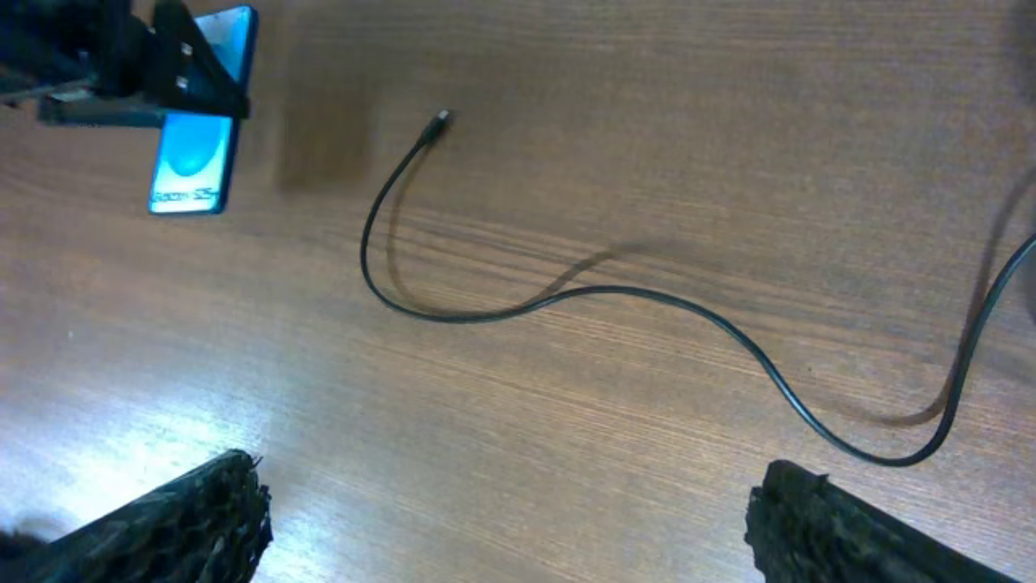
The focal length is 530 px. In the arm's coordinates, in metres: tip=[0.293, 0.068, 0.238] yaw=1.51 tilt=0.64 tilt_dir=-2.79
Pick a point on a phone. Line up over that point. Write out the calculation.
Phone: at (199, 136)
Going straight down, the gripper lands at: (628, 405)
Gap right in the image ≈ -0.291 m
Gap up in the image ≈ 0.185 m
Image right, in the arm's axes = (cos(yaw), sin(yaw)) = (cos(1.51), sin(1.51)) = (0.061, 0.998)
Image up, in the arm's axes = (-sin(yaw), cos(yaw)) = (-0.998, 0.061)
Move = gap right × image right + gap up × image up = -0.291 × (0.061, 0.998) + 0.185 × (-0.998, 0.061) = (-0.202, -0.279) m
Target = tip + move = (0.293, 0.068) + (-0.202, -0.279) = (0.091, -0.211) m
Length of the move = √((-0.202)² + (-0.279)²) = 0.344 m
Lined up to begin with (within 0.02 m)? 0.344 ≥ 0.02, so no
